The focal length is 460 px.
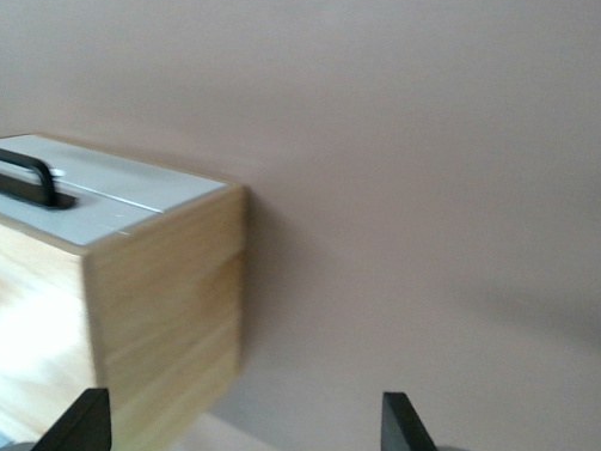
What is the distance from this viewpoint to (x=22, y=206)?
37.0 cm

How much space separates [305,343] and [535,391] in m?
0.226

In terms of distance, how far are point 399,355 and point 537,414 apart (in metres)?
0.127

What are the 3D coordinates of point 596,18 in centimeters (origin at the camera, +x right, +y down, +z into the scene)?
(19.3, -13.5, 31.0)

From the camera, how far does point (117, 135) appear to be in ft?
1.780

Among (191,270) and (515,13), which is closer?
(515,13)

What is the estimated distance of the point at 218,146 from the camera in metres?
0.481

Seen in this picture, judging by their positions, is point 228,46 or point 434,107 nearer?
point 434,107

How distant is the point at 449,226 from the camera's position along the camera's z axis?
39.7cm

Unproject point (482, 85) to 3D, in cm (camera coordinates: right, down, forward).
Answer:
(13.6, -10.5, 35.2)

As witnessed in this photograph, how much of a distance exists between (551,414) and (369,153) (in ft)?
0.909

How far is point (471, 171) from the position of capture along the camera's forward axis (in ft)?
1.230

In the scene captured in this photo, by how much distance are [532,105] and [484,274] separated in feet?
0.458

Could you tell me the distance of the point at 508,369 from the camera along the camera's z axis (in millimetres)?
412

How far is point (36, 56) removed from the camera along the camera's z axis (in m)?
0.566

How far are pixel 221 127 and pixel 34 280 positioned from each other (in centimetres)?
22.9

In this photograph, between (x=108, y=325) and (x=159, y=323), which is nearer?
(x=108, y=325)

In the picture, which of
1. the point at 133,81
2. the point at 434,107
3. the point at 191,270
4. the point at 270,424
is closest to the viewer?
the point at 434,107

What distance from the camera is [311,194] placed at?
44.8cm

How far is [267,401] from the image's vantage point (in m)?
0.568

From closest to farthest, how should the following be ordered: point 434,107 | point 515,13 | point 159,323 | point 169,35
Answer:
point 515,13 < point 434,107 < point 159,323 < point 169,35

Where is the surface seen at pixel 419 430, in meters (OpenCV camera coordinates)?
(0.032, 0.055, 0.124)

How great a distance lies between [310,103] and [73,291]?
0.251 meters
